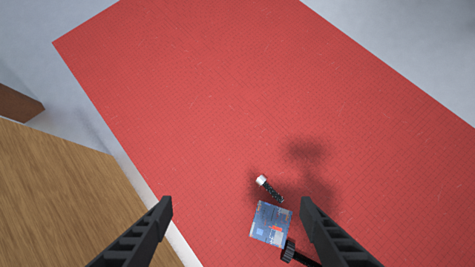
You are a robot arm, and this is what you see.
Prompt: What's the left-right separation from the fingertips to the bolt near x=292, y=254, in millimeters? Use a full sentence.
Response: Centering the tool tip on the bolt near x=292, y=254 calls for a sideways translation of 104 millimeters to the right.

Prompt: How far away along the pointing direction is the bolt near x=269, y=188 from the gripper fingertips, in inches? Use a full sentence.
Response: To be level with the bolt near x=269, y=188, the gripper must still advance 10.4 inches.

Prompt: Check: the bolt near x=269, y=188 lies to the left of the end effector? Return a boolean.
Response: False

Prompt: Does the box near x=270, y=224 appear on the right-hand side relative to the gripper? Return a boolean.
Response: True

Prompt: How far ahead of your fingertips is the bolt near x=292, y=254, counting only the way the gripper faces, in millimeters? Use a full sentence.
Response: Depth-wise, along the approach, the bolt near x=292, y=254 lies in front of the fingers by 177 millimeters.

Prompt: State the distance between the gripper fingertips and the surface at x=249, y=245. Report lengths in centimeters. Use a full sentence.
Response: Right now, the surface at x=249, y=245 is 33.2 centimeters from the gripper tips.

